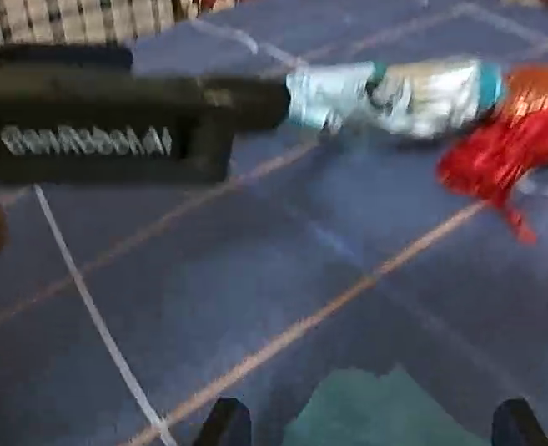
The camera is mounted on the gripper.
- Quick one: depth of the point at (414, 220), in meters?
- It's about 0.205 m away.
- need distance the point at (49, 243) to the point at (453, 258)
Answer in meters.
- Just about 0.184 m.
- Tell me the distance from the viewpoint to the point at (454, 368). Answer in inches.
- The camera is 5.9 in from the point at (454, 368).
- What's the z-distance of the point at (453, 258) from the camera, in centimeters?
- Its depth is about 18.6 cm.
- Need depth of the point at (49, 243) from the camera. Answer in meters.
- Roughly 0.232 m.
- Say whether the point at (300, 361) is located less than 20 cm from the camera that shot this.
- yep
